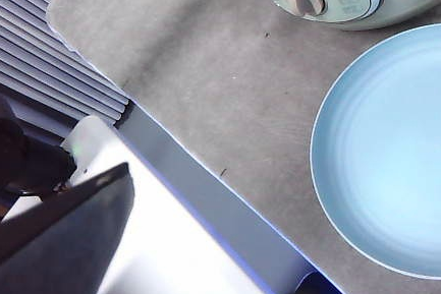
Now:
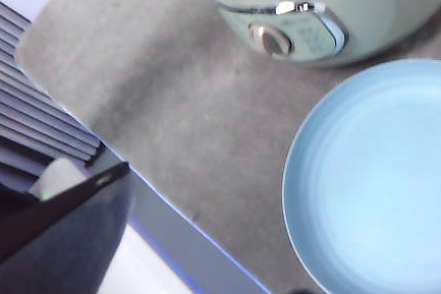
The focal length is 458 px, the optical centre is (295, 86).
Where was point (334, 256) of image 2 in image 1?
[360, 215]
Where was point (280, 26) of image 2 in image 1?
out of view
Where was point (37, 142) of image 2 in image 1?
[63, 105]
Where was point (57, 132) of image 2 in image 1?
[83, 96]
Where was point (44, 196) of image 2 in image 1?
[74, 151]
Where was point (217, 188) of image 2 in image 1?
[244, 147]
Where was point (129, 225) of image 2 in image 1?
[157, 180]
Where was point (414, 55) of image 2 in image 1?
out of view
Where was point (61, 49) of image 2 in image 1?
[92, 9]
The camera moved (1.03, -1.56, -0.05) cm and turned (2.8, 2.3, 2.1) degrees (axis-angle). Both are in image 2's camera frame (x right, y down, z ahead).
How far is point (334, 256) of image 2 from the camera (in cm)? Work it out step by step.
Same point in image 1: (360, 215)
Lens distortion: small
Corrected for the turn = (360, 215) rotated by (-2.8, -2.3, -2.1) degrees = (347, 237)
Parallax in y = 237 - 256 = -19 px
Pixels from centre = 237 - 86 = 151 px
Depth = (focal length · move down - pixels from centre · move ahead) / parallax = (458 · (-1.56) - 151 · (-0.05)) / (-19) = (-714.48 - (-7.55)) / (-19) = -706.93 / (-19) = 37.2 cm
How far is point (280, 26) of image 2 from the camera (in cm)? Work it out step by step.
Same point in image 1: out of view, so can't triangulate
Depth ≈ 37.4 cm
